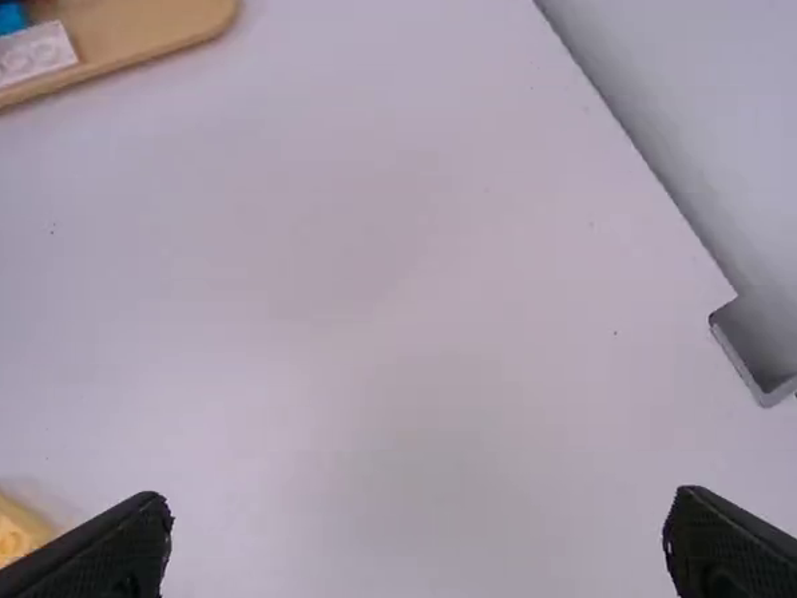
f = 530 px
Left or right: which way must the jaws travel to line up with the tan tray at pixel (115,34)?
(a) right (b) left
(b)
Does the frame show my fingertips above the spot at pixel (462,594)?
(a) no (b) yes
(b)
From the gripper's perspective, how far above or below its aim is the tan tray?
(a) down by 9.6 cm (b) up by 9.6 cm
(b)
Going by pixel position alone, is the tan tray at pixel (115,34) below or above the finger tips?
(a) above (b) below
(a)
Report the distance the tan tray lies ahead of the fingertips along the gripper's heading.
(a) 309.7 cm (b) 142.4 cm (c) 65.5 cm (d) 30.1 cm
(d)
